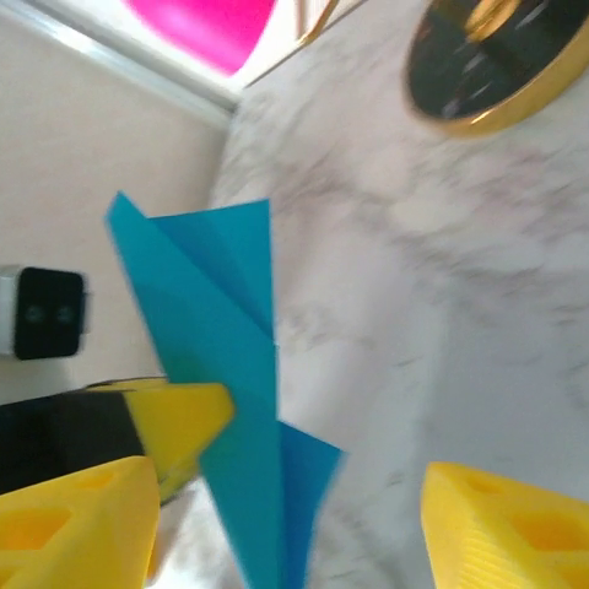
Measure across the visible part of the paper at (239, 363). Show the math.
True size ≈ 15.2 cm
Edges: (188, 214), (307, 558)
Size in pixels = √((307 − 188)² + (558 − 214)²) = 364 px
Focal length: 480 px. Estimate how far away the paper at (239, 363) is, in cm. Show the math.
Distance = focal length × true size / size in pixels = 480 × 15.2 / 364 = 20.0 cm
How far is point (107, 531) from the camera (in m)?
0.071
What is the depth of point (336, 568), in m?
0.315
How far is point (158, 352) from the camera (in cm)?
21.3
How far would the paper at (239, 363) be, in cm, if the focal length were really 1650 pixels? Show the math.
Distance = focal length × true size / size in pixels = 1650 × 15.2 / 364 = 68.9 cm
